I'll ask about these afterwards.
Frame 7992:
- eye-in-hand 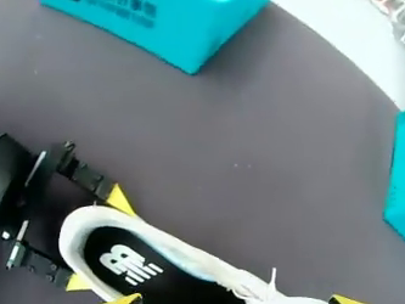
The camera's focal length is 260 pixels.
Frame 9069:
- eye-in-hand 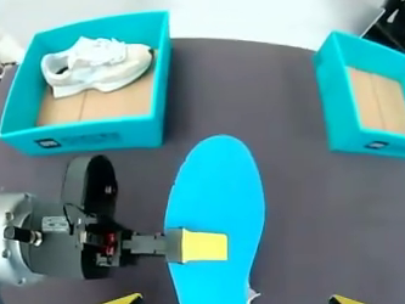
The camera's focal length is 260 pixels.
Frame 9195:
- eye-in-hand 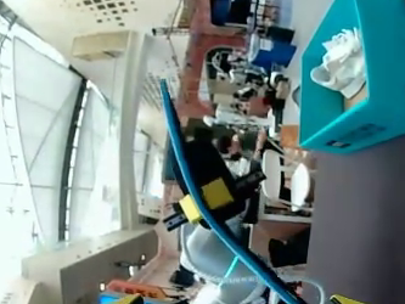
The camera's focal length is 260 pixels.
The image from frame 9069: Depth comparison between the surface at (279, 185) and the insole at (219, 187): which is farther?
surface at (279, 185)
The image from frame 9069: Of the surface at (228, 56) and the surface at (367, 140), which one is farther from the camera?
surface at (228, 56)
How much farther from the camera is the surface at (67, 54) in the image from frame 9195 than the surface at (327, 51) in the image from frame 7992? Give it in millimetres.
6456
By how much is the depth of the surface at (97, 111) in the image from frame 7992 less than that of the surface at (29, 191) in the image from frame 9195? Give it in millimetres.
5041
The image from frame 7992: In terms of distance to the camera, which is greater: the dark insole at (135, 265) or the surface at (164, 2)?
surface at (164, 2)
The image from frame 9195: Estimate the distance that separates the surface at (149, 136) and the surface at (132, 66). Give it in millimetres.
2302
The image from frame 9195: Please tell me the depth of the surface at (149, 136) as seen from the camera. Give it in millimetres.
7983
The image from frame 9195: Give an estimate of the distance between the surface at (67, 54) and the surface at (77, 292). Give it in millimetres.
6826
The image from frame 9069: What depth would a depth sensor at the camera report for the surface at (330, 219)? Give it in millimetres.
534
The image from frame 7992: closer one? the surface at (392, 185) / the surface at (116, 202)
surface at (116, 202)
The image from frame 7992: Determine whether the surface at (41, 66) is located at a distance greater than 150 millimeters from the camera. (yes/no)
Yes
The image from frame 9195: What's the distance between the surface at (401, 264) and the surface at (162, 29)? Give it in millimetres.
7235
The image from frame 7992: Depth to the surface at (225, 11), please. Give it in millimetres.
278
